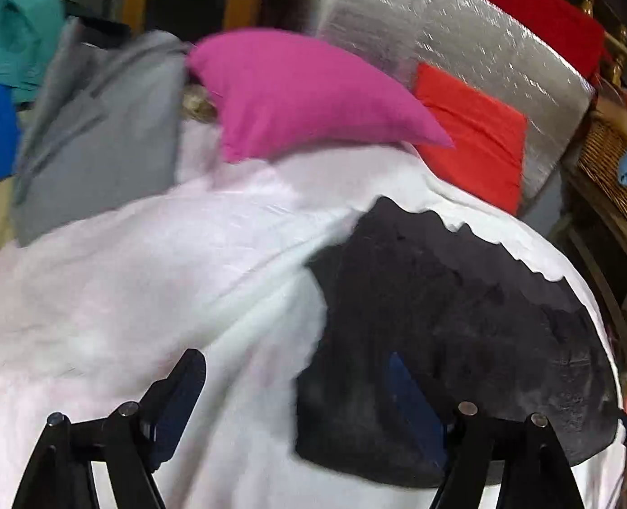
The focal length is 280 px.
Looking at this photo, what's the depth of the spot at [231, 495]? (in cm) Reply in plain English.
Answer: From where the picture was taken, the spot at [231, 495] is about 11.8 cm away.
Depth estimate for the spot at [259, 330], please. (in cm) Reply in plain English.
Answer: Looking through the camera, the spot at [259, 330] is about 21.3 cm away.
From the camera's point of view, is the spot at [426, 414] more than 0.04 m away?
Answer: Yes
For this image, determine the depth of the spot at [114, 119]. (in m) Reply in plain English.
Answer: The depth of the spot at [114, 119] is 0.272 m.
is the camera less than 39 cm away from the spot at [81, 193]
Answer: Yes
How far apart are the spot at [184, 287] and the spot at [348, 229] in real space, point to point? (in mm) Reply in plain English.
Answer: The spot at [348, 229] lies at a distance from the spot at [184, 287] of about 208 mm.
